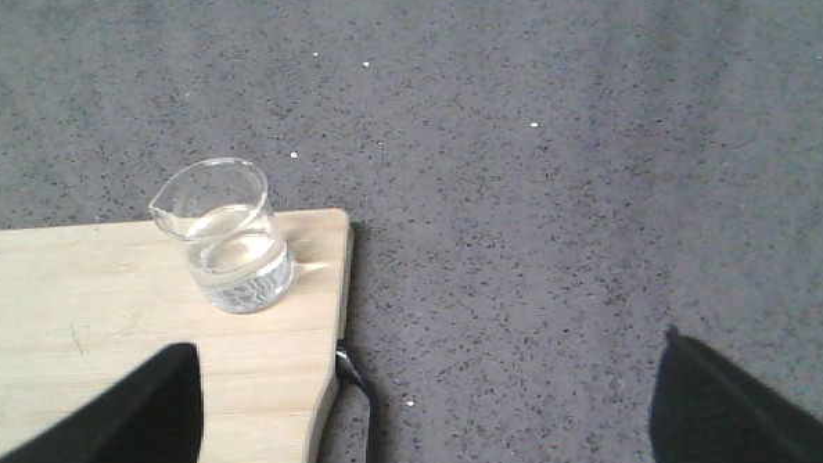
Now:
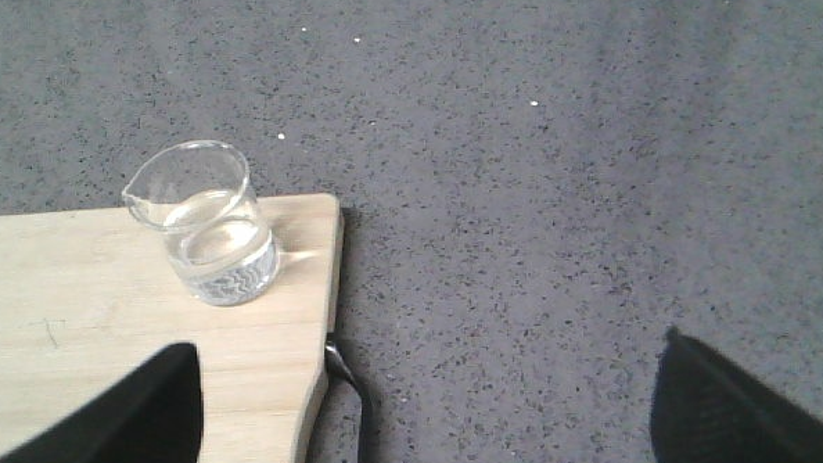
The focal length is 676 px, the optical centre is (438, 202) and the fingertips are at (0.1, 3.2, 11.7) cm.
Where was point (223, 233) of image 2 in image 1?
[241, 245]
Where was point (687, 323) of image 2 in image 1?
[681, 329]
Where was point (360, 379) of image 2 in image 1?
[369, 383]
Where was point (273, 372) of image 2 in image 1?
[286, 375]
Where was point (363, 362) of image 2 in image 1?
[372, 367]
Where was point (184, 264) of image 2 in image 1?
[205, 272]
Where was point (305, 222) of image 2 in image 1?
[317, 235]
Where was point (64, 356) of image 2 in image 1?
[89, 361]
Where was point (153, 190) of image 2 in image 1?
[176, 204]
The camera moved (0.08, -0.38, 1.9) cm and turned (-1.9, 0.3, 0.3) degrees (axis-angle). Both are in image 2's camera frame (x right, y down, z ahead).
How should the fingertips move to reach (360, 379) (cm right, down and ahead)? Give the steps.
Match in image 1: (369, 383)
Lens distortion: small
Without the rotation = (369, 383) rotated by (1.9, -0.3, -0.3) degrees = (367, 360)
Parallax in y = 360 - 379 = -19 px
Pixels from centre = 360 - 202 = 158 px
Depth = (focal length · move down - pixels from centre · move ahead) / parallax = (676 · (-0.38) - 158 · 1.9) / (-19) = (-256.88 - 300.2) / (-19) = -557.08 / (-19) = 29.3 cm
Right of the camera = (x - centre x) · depth / focal length = (360 - 438) · 29.3 / 676 = -3.4 cm
Down from the camera = (y - centre y) · depth / focal length = (379 - 202) · 29.3 / 676 = 7.7 cm
From the fingertips = (right, down, depth) - fingertips = (-3.4, 7.7, 29.3) - (0.1, 3.2, 11.7) = (-3.5, 4.5, 17.6) cm
Between the fingers? no
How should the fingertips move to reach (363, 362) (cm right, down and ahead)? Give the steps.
Match in image 1: (372, 367)
Lens distortion: small
Without the rotation = (372, 367) rotated by (1.9, -0.3, -0.3) degrees = (370, 344)
Parallax in y = 344 - 362 = -18 px
Pixels from centre = 344 - 202 = 142 px
Depth = (focal length · move down - pixels from centre · move ahead) / parallax = (676 · (-0.38) - 142 · 1.9) / (-18) = (-256.88 - 269.8) / (-18) = -526.68 / (-18) = 29.3 cm
Right of the camera = (x - centre x) · depth / focal length = (363 - 438) · 29.3 / 676 = -3.3 cm
Down from the camera = (y - centre y) · depth / focal length = (362 - 202) · 29.3 / 676 = 6.9 cm
From the fingertips = (right, down, depth) - fingertips = (-3.3, 6.9, 29.3) - (0.1, 3.2, 11.7) = (-3.4, 3.7, 17.6) cm
Between the fingers? no
